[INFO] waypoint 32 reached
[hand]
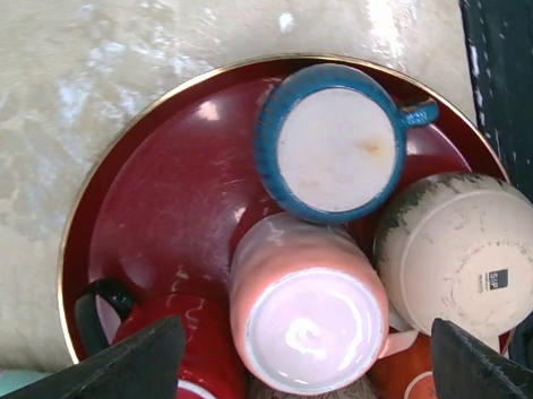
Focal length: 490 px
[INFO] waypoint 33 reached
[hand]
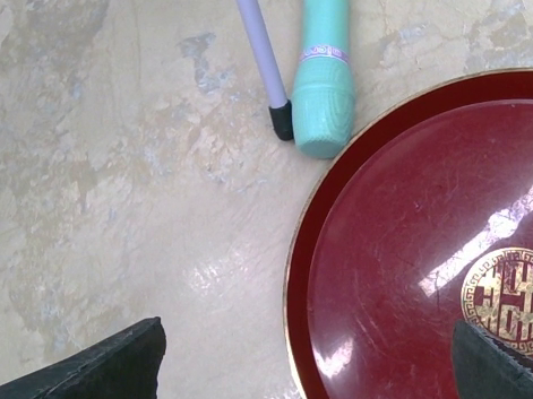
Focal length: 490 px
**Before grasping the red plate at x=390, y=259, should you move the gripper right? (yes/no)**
yes

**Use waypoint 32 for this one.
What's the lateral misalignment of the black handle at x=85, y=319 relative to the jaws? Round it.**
left by 13 centimeters

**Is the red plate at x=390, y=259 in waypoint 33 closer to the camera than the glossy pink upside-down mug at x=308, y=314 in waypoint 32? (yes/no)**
no

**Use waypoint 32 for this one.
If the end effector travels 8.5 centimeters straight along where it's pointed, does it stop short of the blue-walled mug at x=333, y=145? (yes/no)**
yes

